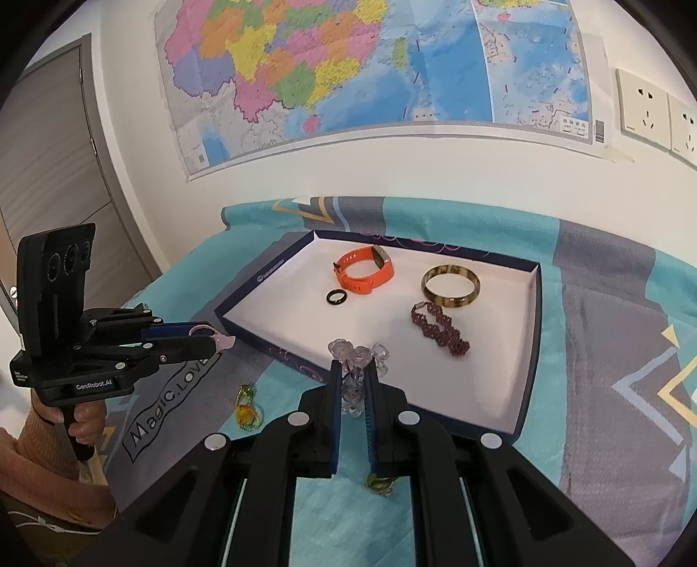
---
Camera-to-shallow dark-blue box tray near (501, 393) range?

0.166m.

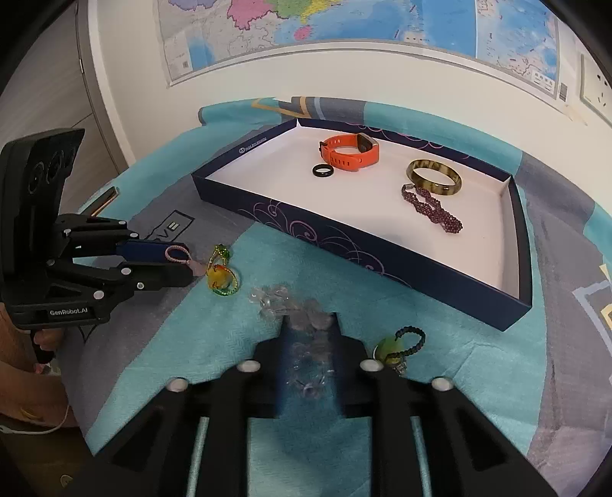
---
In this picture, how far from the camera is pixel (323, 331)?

0.104m.

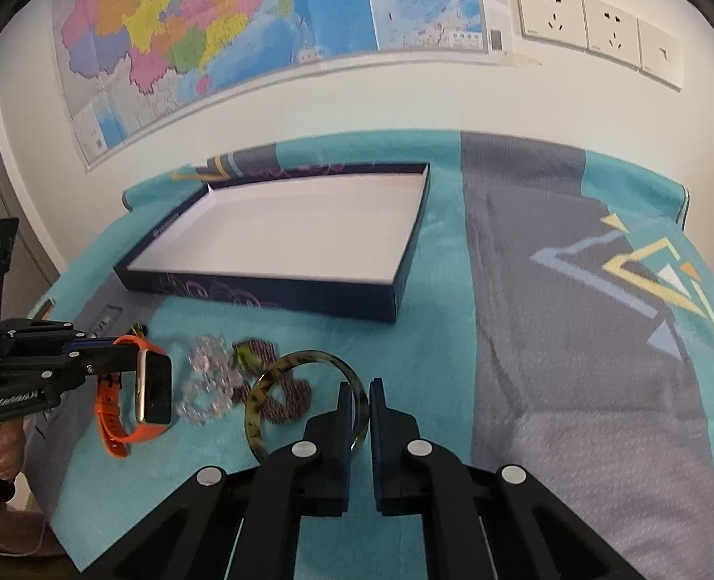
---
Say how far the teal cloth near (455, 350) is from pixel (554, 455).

0.077m.

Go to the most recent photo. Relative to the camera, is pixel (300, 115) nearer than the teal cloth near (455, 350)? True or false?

False.

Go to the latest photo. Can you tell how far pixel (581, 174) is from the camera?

0.293m.

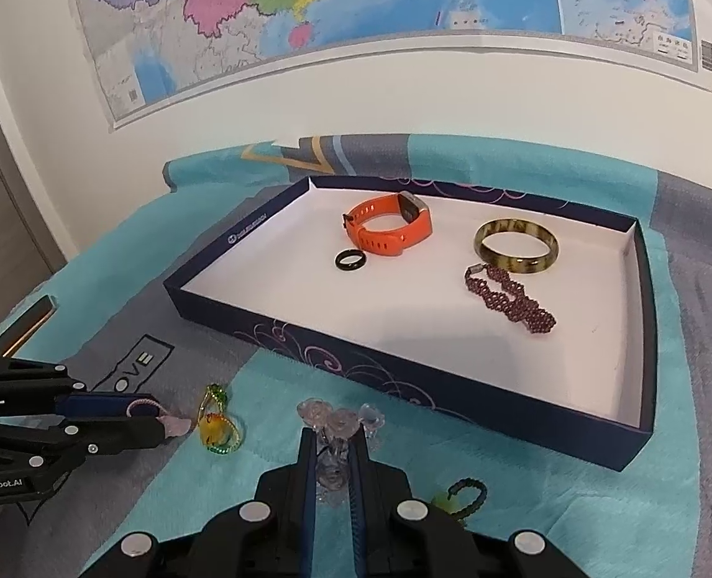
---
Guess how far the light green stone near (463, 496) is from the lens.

0.131m.

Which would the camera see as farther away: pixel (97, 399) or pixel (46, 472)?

Pixel (97, 399).

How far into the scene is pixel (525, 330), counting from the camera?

0.195m.

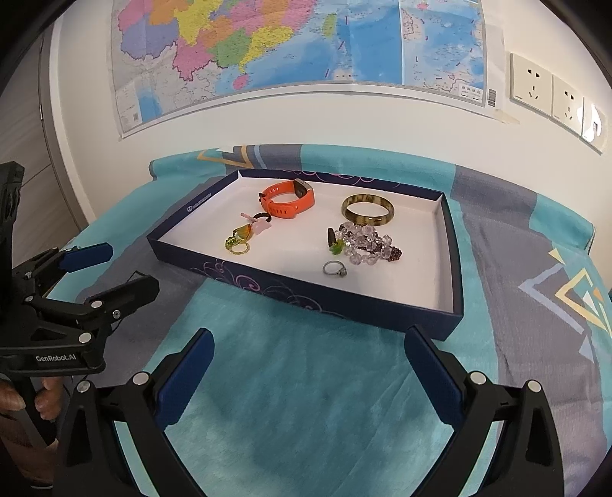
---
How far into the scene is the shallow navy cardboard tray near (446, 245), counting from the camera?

0.197m.

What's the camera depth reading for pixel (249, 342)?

0.155m.

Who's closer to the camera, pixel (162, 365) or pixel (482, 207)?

Pixel (162, 365).

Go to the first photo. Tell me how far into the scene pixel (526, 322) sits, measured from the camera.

0.207m.

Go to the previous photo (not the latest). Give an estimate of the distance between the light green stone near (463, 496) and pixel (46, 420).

0.275m.

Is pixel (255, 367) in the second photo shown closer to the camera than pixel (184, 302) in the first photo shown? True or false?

True.

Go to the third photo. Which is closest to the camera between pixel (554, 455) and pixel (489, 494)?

Pixel (489, 494).

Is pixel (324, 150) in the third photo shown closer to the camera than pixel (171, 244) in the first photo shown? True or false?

True.

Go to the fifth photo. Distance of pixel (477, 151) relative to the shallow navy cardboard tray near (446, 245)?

0.217m.

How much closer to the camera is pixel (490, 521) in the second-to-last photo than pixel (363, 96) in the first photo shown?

0.174m.

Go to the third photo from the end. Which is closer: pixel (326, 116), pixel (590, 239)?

Pixel (590, 239).

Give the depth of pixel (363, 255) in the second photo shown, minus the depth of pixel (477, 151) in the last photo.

-0.122m.

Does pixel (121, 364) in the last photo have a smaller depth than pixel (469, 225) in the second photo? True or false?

True.

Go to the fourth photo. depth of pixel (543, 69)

0.279m.

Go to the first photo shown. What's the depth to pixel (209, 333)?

0.184m.

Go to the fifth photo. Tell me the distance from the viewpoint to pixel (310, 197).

0.268m.

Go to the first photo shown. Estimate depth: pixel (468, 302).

0.238m.

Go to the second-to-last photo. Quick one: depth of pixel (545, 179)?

0.321m.

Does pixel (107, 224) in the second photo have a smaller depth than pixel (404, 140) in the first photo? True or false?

True.

